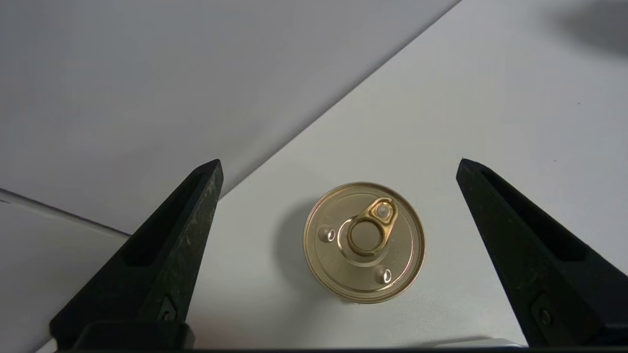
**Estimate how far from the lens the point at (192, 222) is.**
3.6 in.

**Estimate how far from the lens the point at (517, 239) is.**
3.4 in.

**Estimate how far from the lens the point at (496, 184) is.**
4.1 in.

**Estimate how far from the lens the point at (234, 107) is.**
7.5 in.

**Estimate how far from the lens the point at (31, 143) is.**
5.4 in.

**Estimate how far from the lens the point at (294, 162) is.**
9.7 in.

